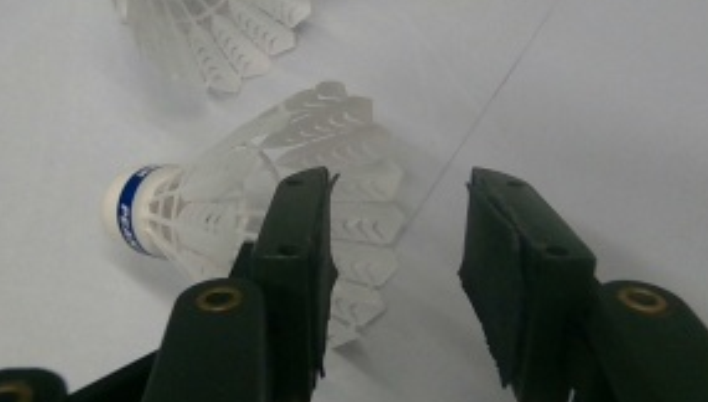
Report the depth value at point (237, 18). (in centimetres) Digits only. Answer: 19.7
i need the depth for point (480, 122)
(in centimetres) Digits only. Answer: 15.9
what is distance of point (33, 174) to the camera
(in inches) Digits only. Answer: 7.4
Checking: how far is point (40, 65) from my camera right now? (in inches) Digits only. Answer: 8.3
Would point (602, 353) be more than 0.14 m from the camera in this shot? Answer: no
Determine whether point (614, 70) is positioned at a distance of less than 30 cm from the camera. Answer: yes
